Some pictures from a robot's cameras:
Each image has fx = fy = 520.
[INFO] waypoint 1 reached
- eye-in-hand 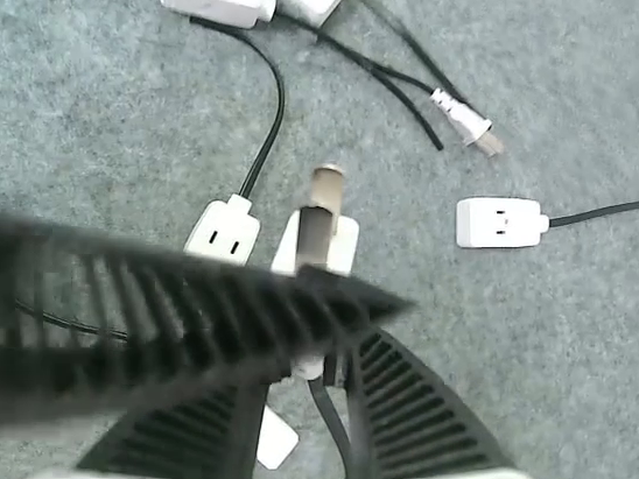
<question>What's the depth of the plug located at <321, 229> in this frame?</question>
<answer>~9.9 centimeters</answer>
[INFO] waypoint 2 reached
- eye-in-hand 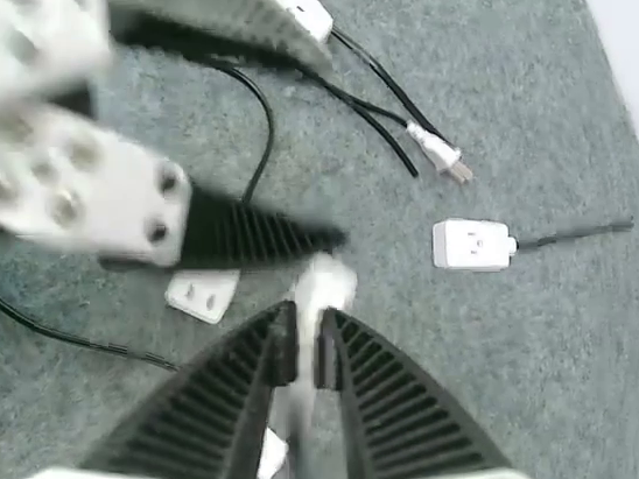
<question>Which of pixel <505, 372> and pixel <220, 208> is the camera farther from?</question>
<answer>Pixel <505, 372></answer>
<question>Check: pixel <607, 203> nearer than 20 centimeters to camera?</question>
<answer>Nope</answer>
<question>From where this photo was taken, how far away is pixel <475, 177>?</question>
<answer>~36.7 centimeters</answer>
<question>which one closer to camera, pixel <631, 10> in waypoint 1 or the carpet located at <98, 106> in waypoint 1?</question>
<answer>The carpet located at <98, 106> in waypoint 1</answer>
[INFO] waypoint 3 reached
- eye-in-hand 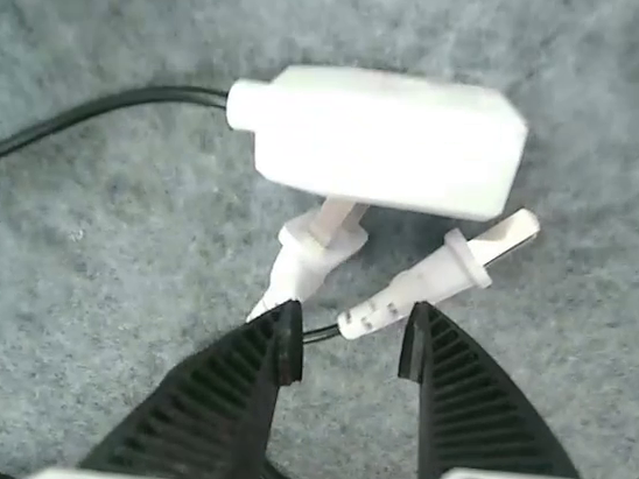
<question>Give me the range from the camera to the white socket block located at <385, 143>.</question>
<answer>~9.7 centimeters</answer>
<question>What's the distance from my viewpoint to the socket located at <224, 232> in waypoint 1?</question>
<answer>~26.7 centimeters</answer>
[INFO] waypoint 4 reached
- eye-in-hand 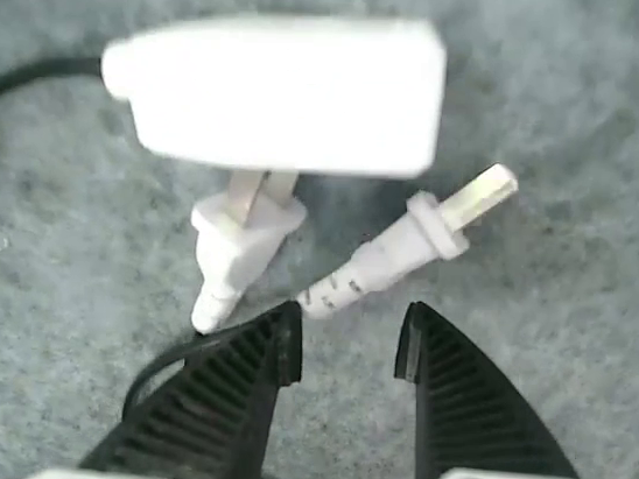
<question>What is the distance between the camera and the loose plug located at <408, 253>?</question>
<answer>~11.9 centimeters</answer>
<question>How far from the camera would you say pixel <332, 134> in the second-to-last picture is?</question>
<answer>~9.8 centimeters</answer>
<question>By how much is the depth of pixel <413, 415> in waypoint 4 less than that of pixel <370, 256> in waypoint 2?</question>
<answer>18.2 centimeters</answer>
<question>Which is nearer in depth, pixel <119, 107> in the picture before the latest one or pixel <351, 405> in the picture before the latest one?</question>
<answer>Pixel <119, 107> in the picture before the latest one</answer>
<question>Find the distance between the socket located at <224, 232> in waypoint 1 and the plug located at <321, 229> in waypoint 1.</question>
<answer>~17.5 centimeters</answer>
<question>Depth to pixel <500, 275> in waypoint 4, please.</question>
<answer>~12.6 centimeters</answer>
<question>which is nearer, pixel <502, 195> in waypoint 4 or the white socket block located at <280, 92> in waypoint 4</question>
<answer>The white socket block located at <280, 92> in waypoint 4</answer>
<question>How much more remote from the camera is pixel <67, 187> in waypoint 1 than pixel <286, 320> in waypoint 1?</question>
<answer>~19.6 centimeters</answer>
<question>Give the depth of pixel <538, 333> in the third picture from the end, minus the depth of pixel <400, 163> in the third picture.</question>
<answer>27.1 centimeters</answer>
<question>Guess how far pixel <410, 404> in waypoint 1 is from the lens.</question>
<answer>~9.4 centimeters</answer>
